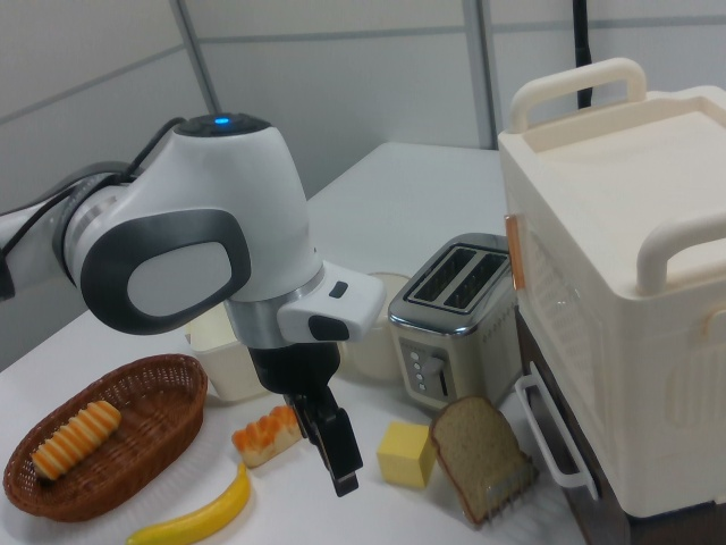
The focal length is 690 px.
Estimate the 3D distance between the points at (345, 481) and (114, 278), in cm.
28.5
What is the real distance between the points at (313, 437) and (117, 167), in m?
0.280
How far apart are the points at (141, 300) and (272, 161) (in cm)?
13.1
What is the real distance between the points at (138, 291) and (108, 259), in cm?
2.8
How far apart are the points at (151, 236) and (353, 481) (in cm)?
29.8
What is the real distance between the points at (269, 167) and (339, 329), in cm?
13.4
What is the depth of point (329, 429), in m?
0.565
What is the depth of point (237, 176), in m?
0.474
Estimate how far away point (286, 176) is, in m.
0.498
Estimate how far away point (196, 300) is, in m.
0.474
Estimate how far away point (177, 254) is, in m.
0.455
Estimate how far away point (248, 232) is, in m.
0.492
